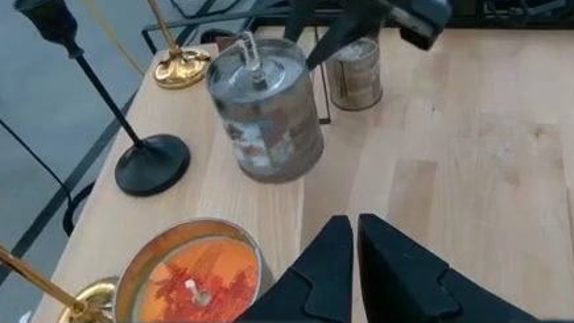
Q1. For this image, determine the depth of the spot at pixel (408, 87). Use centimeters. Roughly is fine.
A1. ~62 cm

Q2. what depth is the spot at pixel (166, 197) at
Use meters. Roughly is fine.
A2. ~0.37 m

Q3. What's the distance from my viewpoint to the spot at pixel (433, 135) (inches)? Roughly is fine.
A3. ~22 in

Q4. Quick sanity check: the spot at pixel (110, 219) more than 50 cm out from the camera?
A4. no

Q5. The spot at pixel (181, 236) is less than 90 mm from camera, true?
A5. no

